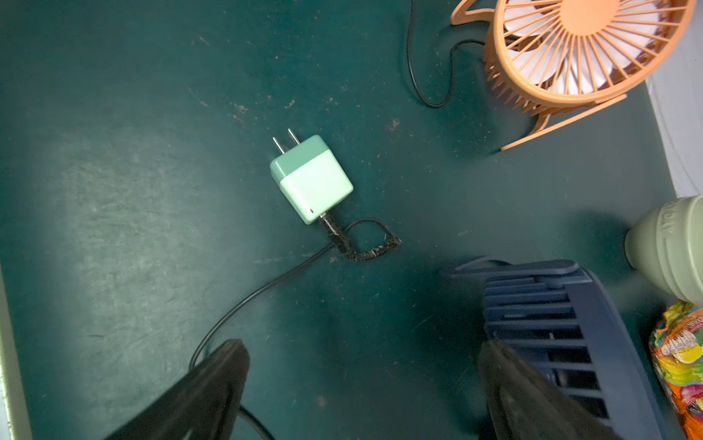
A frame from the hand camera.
Gripper needs to go left or right to reach the navy fan at pixel (551, 323)?
A: left
B: right
B
Distance the end effector must still advance to draw even with the navy fan at pixel (551, 323)?
A: 2.9 cm
B: 4.3 cm
B
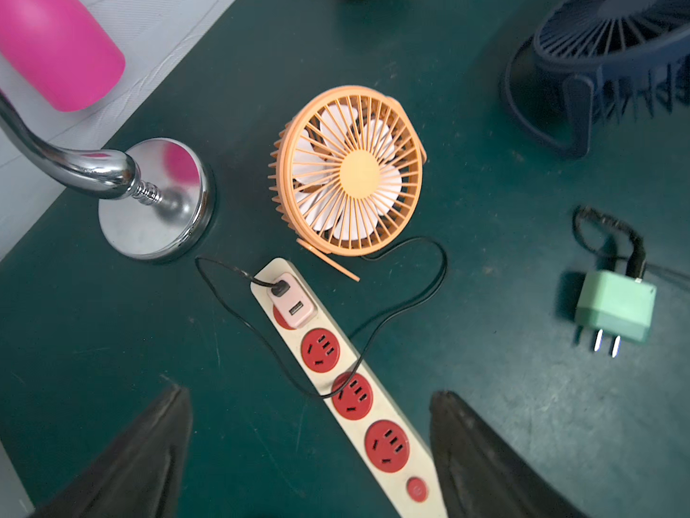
Gripper needs to go left or right to reach the navy-blue round plastic fan at pixel (649, 28)?
A: right
B: left
A
Distance the end effector must still advance to draw even with the navy-blue round plastic fan at pixel (649, 28)?
A: 10.6 cm
B: 35.7 cm
C: 19.5 cm
C
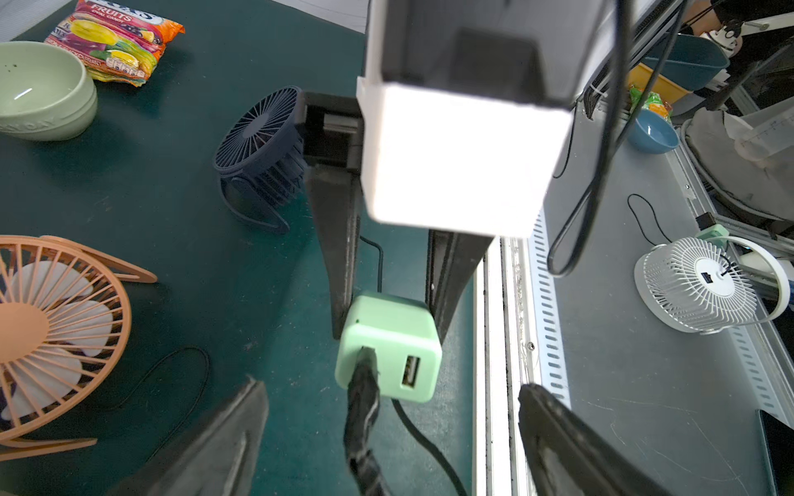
Gripper needs to go left or right to reach the dark blue fan at pixel (261, 150)?
A: right
B: left
B
Distance the end effector must still advance to draw even with the dark blue fan at pixel (261, 150)?
A: 21.9 cm
B: 14.2 cm
C: 9.3 cm
D: 6.0 cm
A
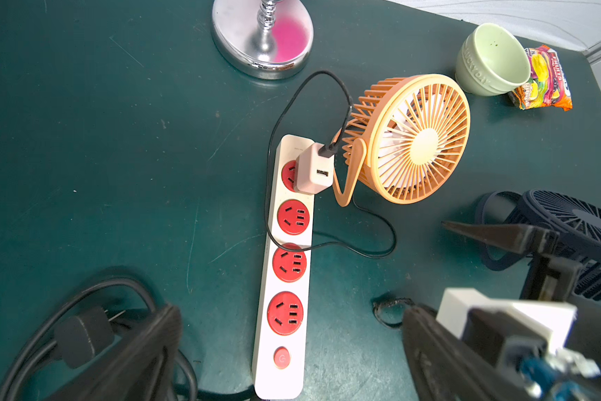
Gripper needs to go left or right to reach the pink adapter at pixel (314, 169)?
A: right
B: left
A
Distance the end effector must still advance to draw even with the pink adapter at pixel (314, 169)?
A: 7.4 cm
B: 2.0 cm
C: 3.8 cm
D: 14.2 cm
D
